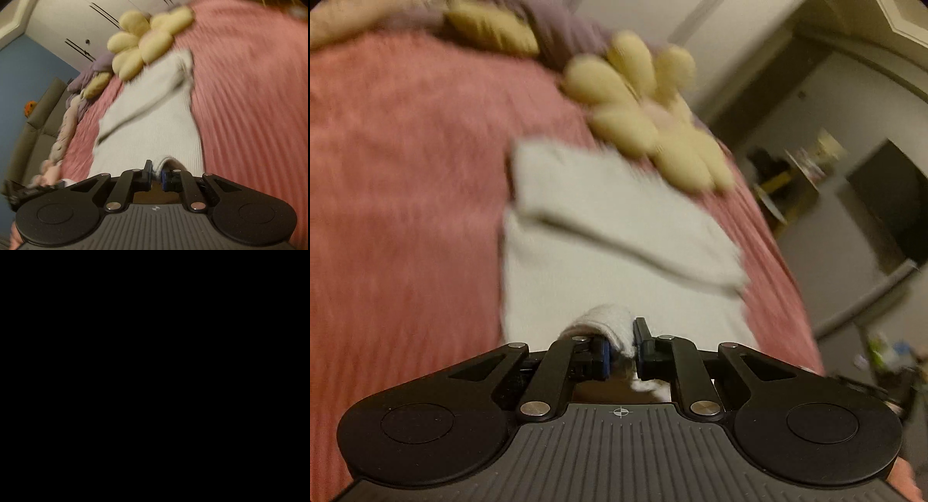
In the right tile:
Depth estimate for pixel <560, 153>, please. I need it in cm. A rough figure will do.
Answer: About 41 cm.
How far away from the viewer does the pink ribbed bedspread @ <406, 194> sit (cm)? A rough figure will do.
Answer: I'd say 24 cm.
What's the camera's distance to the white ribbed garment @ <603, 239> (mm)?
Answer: Looks like 352 mm.
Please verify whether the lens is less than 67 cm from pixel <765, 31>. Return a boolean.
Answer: False
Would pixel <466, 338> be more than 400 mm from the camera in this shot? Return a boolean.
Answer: False
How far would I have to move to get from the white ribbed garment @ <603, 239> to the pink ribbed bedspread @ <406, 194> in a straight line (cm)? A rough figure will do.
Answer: I get 24 cm.
